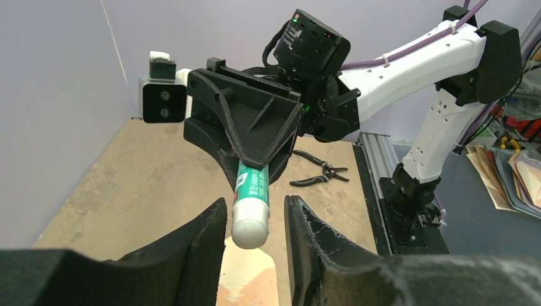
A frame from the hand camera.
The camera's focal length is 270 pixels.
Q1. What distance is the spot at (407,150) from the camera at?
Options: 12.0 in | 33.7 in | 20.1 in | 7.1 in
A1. 33.7 in

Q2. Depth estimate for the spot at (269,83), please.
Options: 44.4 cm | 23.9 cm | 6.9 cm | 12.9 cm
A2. 23.9 cm

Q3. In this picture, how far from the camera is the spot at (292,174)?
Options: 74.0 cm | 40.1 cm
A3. 74.0 cm

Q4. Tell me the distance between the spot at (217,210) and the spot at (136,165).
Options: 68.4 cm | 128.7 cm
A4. 68.4 cm

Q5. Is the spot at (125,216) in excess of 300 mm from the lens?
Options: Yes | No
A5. Yes

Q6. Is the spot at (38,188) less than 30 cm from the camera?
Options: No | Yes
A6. No

